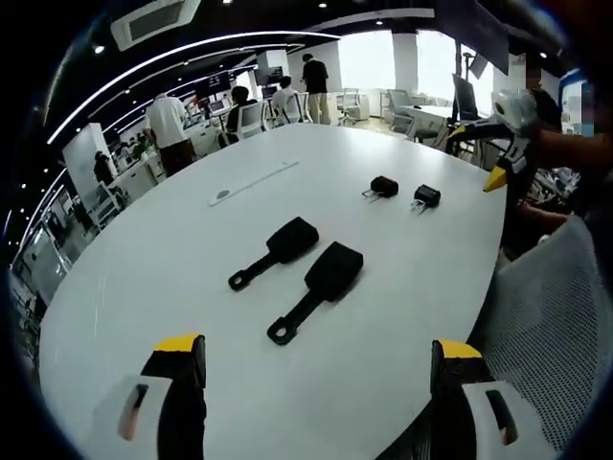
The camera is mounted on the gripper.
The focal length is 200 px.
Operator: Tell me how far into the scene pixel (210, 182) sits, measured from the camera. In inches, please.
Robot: 21.2 in
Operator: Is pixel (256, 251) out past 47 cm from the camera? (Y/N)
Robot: N
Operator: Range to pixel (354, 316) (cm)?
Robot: 23.1 cm
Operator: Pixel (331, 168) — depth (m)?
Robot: 0.495 m
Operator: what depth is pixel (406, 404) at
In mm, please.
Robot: 148 mm
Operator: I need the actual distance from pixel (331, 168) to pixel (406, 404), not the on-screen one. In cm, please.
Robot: 50.6 cm
